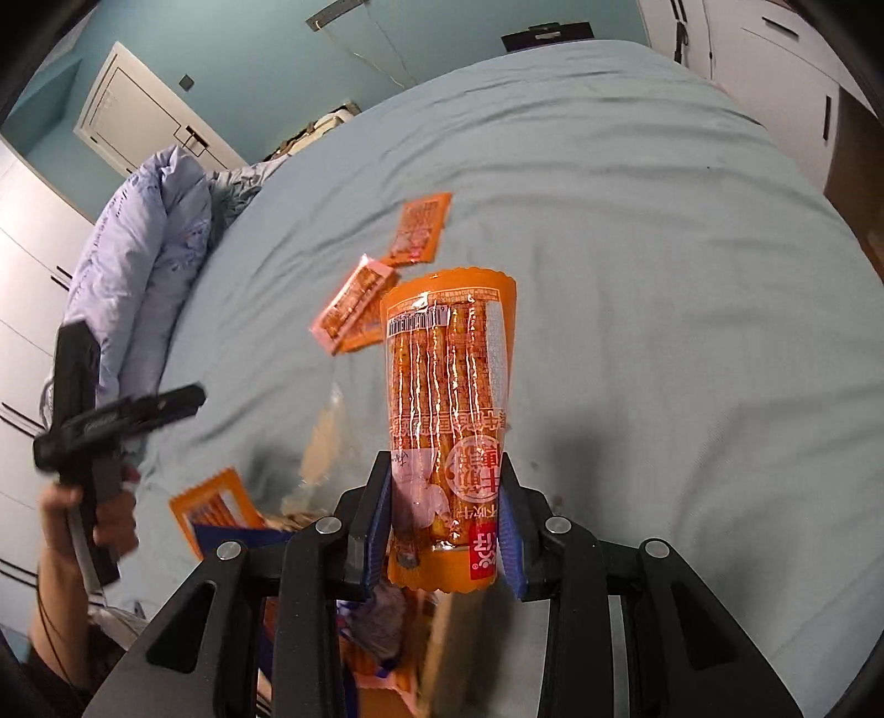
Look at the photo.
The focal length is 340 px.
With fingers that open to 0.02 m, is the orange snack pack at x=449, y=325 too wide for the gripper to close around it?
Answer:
Yes.
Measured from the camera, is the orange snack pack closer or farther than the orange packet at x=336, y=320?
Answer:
Closer.
